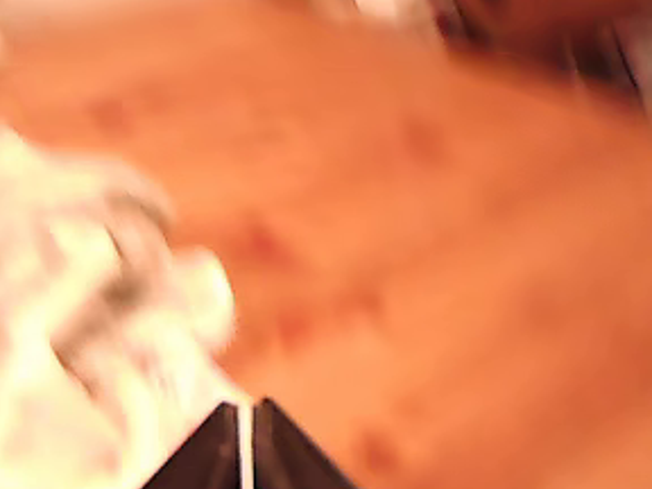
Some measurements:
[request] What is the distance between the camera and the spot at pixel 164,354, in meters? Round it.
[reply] It's 0.49 meters away.
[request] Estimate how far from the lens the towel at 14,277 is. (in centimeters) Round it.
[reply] It's about 46 centimeters away.
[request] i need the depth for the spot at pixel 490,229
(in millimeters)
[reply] I'd say 647 millimeters.
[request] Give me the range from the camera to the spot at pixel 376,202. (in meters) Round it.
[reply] 0.67 meters, roughly.
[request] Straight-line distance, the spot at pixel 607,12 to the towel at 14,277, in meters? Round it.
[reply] Close to 0.74 meters.
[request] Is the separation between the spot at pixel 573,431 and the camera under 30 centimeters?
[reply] No
